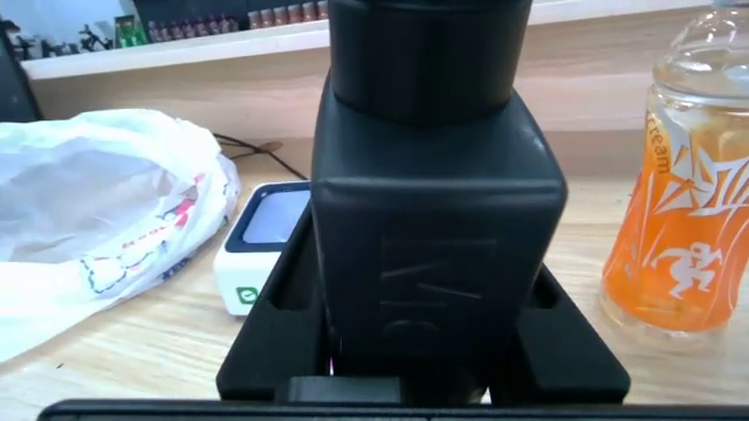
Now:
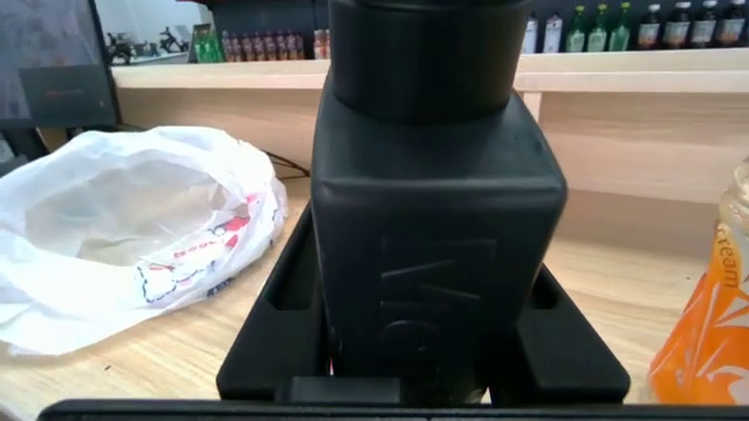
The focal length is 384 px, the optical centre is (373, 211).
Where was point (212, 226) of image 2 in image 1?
[161, 212]
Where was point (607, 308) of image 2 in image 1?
[561, 231]
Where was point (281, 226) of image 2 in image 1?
[234, 201]
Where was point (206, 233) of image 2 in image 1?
[155, 220]
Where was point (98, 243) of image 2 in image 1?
[34, 246]
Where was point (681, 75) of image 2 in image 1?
[605, 0]
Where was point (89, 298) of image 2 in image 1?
[28, 299]
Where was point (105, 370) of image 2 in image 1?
[58, 368]
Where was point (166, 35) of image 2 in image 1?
[87, 34]
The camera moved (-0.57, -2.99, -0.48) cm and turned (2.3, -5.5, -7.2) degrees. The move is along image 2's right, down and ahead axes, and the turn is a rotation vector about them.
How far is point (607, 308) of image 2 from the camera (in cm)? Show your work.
Same point in image 1: (561, 231)
Lens distortion: small
Corrected for the turn = (561, 231) rotated by (-2.3, 5.5, 7.2) degrees = (605, 275)
Parallax in y = 275 - 308 = -33 px
Pixels from centre = 275 - 211 = 64 px
Depth = (focal length * move down - pixels from centre * move ahead) / parallax = (384 * (-2.99) - 64 * (-0.48)) / (-33) = (-1148.16 - (-30.72)) / (-33) = -1117.44 / (-33) = 33.9 cm
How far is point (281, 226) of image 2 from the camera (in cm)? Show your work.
Same point in image 1: (234, 201)
Lens distortion: small
Corrected for the turn = (234, 201) rotated by (-2.3, 5.5, 7.2) degrees = (276, 202)
Parallax in y = 202 - 226 = -24 px
Pixels from centre = 202 - 211 = -9 px
Depth = (focal length * move down - pixels from centre * move ahead) / parallax = (384 * (-2.99) - (-9) * (-0.48)) / (-24) = (-1148.16 - 4.32) / (-24) = -1152.48 / (-24) = 48.0 cm
